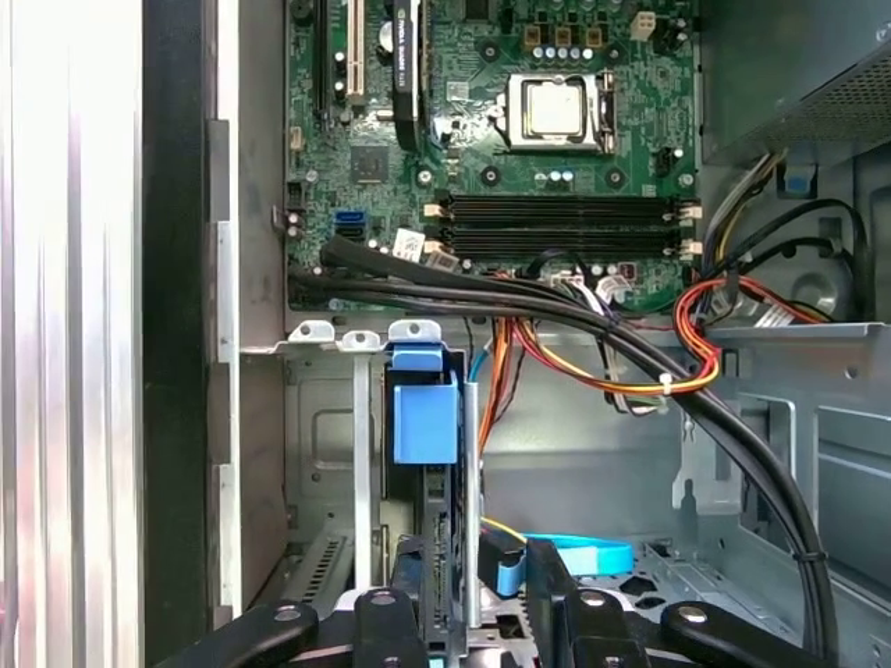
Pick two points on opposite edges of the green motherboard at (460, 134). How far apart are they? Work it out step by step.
Actual span: about 24.5 cm
Edges: (288, 134), (696, 134)
Span in the image = 696 - 288 = 408 px
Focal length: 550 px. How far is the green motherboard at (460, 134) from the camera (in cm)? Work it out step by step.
Distance = focal length * actual span / span in the image = 550 * 24.5 / 408 = 33.0 cm
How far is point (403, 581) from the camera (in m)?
0.120
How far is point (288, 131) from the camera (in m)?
0.322
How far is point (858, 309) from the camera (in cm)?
33.5
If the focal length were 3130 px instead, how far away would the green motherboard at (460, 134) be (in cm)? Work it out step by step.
Distance = focal length * actual span / span in the image = 3130 * 24.5 / 408 = 188.0 cm
